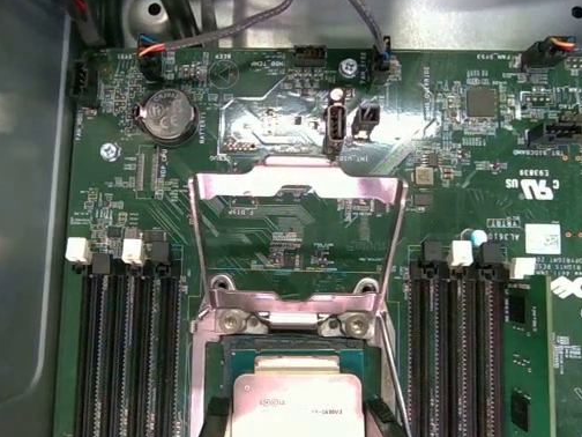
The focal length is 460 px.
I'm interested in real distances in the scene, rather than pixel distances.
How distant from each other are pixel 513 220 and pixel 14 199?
7.08 inches

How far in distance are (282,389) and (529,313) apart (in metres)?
0.084

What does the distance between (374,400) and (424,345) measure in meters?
0.035

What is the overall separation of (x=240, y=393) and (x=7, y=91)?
0.123 metres

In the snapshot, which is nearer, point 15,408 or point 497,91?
point 15,408

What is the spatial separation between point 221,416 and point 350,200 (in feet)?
0.301

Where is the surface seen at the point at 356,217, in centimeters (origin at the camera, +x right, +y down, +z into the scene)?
(2.5, 0.0, 17.8)

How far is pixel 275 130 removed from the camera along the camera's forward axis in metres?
0.182

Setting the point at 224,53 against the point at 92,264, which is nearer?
the point at 92,264

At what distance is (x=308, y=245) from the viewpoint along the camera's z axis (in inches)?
6.94

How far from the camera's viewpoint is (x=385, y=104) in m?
0.183

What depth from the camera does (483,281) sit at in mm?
168

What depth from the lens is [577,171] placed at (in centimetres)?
18.0

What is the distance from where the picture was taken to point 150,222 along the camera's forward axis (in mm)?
178

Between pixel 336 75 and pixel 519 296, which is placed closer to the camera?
pixel 519 296

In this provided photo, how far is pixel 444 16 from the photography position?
7.89 inches

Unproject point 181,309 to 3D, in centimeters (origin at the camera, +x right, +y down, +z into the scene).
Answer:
(-4.2, 3.5, 17.2)

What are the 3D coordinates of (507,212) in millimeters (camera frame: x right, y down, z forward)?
(83, -2, 178)

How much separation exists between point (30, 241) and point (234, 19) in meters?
0.127

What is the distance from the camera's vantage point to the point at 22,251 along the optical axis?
153 mm

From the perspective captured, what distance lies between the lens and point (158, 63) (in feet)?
0.596
